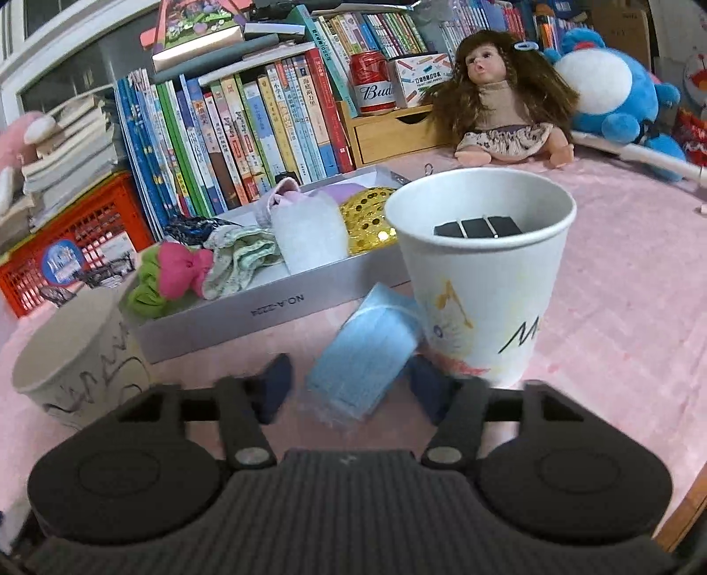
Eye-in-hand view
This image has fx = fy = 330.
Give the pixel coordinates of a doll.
(499, 97)
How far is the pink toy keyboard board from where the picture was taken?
There isn't a pink toy keyboard board in this view.
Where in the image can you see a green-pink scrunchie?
(176, 274)
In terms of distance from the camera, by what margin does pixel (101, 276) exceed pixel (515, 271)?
Roughly 29 cm
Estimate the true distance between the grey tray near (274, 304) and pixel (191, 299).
Roughly 9 cm
